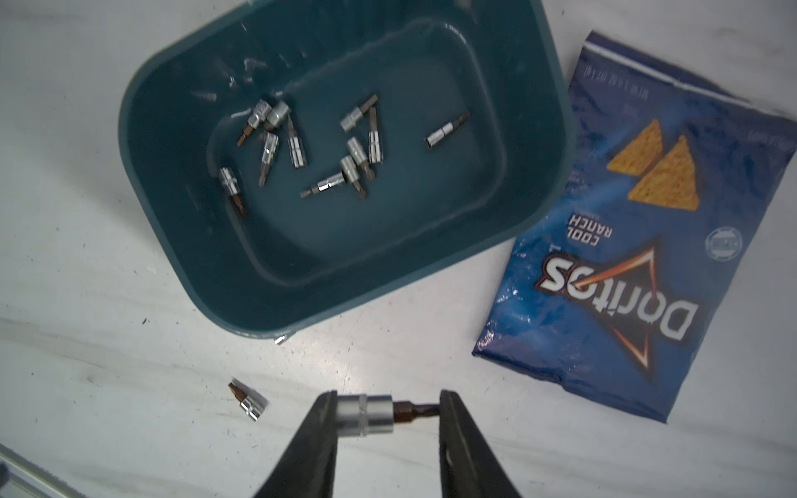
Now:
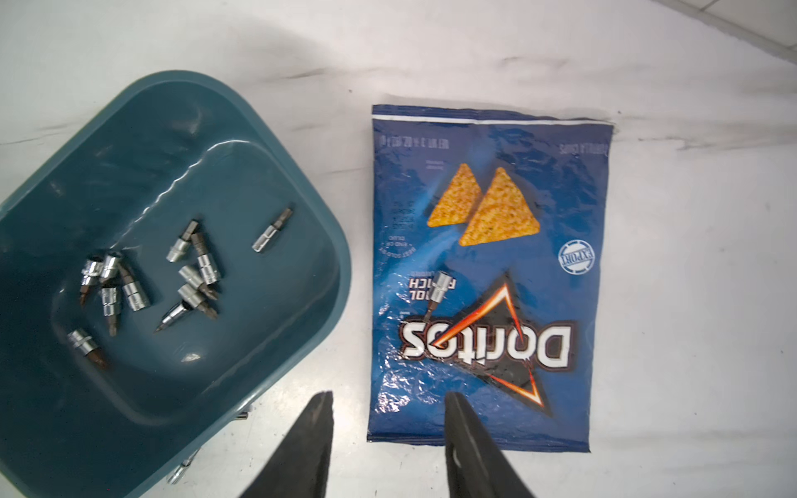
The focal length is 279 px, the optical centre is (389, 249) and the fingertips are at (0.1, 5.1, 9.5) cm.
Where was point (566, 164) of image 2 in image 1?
[748, 152]
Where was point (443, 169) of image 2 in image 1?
[636, 118]
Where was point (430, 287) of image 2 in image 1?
[588, 229]
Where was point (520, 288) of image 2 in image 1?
[664, 256]
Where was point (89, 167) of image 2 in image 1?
out of view
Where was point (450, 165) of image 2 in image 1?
[643, 116]
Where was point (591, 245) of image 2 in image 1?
[742, 236]
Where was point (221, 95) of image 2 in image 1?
out of view
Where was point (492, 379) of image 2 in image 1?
[614, 332]
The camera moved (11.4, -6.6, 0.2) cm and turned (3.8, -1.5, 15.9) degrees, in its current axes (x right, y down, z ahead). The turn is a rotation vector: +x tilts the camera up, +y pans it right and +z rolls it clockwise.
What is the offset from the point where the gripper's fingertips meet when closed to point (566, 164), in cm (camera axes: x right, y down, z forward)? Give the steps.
Match in image 1: (748, 152)
Lens distortion: small
With the camera's turn undone = (748, 152) rotated by (-3.8, 1.5, -15.9) degrees = (717, 75)
Shift in x = 717 - 566 = 151 px
Pixels from centre = 717 - 389 = 328 px
Depth = (focal length × move right - pixels from centre × move ahead) / shift = (279 × 11.4 - 328 × 0.2) / 151 = (3180.6 - 65.6) / 151 = 3115 / 151 = 20.6 cm
Right of the camera ≈ 13.1 cm
Down from the camera ≈ -5.8 cm
Offset = (right, down, depth) - fingertips = (13.1, -5.8, 20.6) - (0.1, 5.1, 9.5) = (13.0, -10.9, 11.1) cm
Would the fingertips close on that exact spot? no
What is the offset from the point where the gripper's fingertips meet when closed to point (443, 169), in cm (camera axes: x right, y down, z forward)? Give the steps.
Match in image 1: (636, 118)
Lens distortion: small
With the camera's turn undone = (636, 118) rotated by (-3.8, 1.5, -15.9) degrees = (597, 75)
Shift in x = 597 - 443 = 154 px
Pixels from centre = 597 - 389 = 208 px
Depth = (focal length × move right - pixels from centre × move ahead) / shift = (279 × 11.4 - 208 × 0.2) / 154 = (3180.6 - 41.6) / 154 = 3139 / 154 = 20.4 cm
Right of the camera ≈ 3.9 cm
Down from the camera ≈ -5.4 cm
Offset = (right, down, depth) - fingertips = (3.9, -5.4, 20.4) - (0.1, 5.1, 9.5) = (3.8, -10.5, 10.9) cm
Would the fingertips close on that exact spot? no
